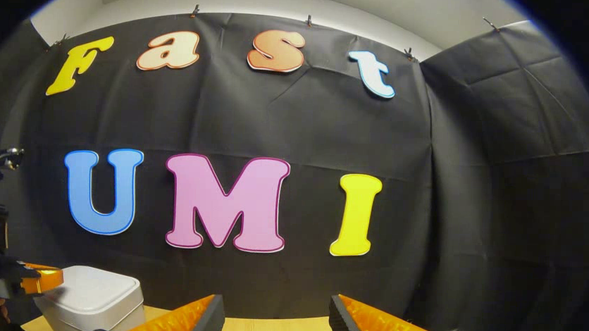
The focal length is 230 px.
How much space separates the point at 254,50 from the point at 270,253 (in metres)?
0.791

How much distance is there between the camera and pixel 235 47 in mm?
692

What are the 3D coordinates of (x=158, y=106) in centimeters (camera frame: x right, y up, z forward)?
(-40.8, 22.7, 58.6)

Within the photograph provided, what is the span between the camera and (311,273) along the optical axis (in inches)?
25.66

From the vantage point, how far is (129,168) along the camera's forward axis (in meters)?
0.538

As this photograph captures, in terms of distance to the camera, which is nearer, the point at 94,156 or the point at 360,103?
the point at 94,156

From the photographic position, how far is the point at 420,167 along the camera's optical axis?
31.55 inches

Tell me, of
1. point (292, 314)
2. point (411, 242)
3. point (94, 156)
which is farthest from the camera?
point (411, 242)

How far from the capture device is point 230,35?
70.0 cm

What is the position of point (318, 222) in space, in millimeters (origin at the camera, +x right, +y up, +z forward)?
(77, -195, 664)

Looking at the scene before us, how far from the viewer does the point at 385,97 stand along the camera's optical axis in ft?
2.679

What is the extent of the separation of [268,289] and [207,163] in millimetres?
492

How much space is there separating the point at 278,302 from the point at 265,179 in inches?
18.84

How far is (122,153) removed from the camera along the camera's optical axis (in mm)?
535

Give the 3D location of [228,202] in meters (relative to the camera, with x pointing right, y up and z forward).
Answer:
(-0.184, -0.115, 0.599)

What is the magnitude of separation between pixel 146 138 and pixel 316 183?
0.540 m

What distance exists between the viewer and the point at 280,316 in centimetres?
62.3

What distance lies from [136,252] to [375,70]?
1.182m

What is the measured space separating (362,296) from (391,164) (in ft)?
1.864

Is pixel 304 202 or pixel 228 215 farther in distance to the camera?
pixel 304 202

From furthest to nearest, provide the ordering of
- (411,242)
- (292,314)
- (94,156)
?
(411,242) → (292,314) → (94,156)

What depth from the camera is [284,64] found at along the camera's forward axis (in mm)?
722

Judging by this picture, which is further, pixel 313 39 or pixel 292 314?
pixel 313 39
